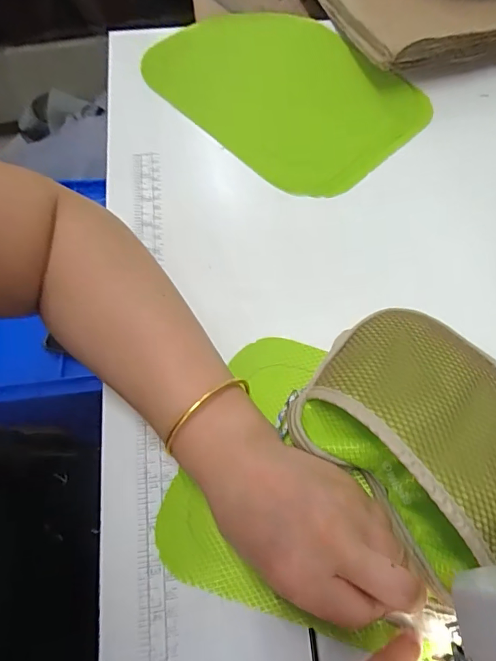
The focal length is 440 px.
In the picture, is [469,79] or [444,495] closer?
[444,495]

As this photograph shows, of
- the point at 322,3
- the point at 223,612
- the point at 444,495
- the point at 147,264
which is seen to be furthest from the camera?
the point at 322,3

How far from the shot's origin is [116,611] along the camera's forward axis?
0.26m

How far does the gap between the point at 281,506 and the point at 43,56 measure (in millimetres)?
1200

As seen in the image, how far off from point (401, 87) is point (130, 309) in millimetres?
359

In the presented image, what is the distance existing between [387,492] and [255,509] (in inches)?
3.65

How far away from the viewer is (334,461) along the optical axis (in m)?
0.24

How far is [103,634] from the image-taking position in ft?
0.84

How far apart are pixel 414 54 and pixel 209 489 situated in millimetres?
402

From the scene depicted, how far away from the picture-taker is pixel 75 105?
1189mm

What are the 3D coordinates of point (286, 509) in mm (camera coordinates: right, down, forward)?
(21, 94, 213)

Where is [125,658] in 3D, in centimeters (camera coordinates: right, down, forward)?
(-6.7, 19.2, 24.9)

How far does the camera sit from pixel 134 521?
290 mm

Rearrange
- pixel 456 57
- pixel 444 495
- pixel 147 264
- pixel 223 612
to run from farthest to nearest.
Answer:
pixel 456 57 → pixel 147 264 → pixel 223 612 → pixel 444 495

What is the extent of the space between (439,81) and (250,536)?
452 mm

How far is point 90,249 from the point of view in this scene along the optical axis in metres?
0.30

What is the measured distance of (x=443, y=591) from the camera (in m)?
0.22

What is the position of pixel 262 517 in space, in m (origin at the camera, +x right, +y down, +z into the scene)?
(0.010, 0.099, 0.219)

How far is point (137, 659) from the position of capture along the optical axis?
24.8 centimetres

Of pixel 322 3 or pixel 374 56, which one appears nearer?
pixel 374 56

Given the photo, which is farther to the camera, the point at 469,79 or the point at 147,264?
the point at 469,79

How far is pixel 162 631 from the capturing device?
0.25m

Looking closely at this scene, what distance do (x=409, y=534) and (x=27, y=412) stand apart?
21.53 inches
